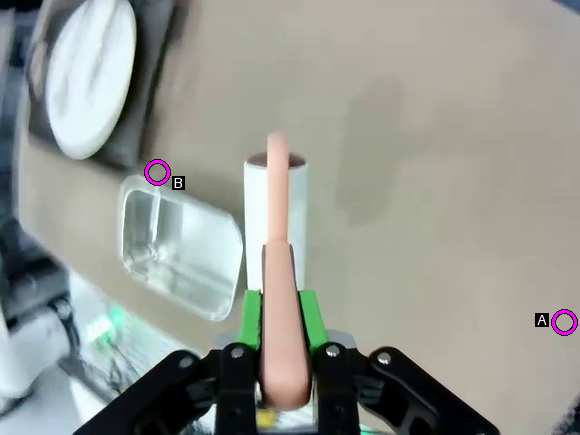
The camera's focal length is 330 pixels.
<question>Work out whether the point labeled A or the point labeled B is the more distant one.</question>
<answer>point labeled B</answer>
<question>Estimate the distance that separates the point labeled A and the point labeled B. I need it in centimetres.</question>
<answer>56.6</answer>
